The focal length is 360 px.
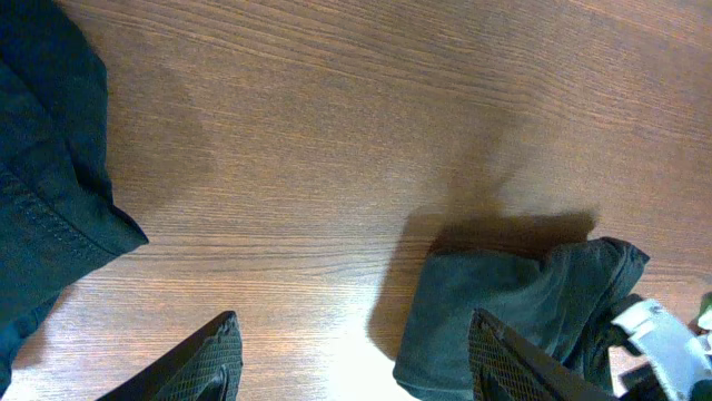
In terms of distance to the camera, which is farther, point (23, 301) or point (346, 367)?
point (346, 367)

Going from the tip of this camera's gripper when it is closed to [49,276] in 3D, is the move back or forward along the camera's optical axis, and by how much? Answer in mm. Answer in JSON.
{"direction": "forward", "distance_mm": 112}

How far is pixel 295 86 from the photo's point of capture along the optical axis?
0.919 ft

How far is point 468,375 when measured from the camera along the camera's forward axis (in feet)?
1.004

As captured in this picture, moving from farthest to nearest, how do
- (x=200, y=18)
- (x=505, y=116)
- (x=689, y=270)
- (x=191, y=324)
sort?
(x=689, y=270), (x=505, y=116), (x=191, y=324), (x=200, y=18)

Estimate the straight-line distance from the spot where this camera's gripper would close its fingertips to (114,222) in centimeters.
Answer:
19.0

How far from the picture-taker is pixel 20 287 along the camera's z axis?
202 mm

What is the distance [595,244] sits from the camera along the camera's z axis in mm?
354

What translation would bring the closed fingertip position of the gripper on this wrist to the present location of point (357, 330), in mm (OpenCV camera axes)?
(1, 88, 246)

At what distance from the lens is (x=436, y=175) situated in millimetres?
332

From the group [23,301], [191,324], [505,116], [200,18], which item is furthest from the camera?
[505,116]

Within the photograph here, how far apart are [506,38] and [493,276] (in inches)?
8.49

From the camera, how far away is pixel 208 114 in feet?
0.875

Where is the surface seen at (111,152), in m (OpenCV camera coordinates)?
(-0.174, -0.035, 0.253)

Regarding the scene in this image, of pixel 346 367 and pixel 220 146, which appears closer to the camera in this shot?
pixel 220 146

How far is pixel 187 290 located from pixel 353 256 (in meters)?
0.139

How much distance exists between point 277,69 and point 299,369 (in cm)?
26.1

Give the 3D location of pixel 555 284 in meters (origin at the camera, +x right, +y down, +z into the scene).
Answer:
(0.188, 0.079, 0.340)

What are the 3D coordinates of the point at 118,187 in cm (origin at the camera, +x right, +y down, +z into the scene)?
(-17.3, -1.0, 25.9)

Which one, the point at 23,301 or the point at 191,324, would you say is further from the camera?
the point at 191,324

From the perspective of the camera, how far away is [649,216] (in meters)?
0.427

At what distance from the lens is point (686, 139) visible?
1.375 feet

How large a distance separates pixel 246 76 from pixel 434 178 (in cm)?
18.1

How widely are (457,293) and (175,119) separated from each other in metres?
0.266

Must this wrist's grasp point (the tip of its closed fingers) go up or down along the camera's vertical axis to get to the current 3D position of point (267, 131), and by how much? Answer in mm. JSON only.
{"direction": "up", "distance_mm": 88}

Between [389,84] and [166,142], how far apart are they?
0.180 m

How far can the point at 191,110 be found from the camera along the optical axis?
0.263 metres
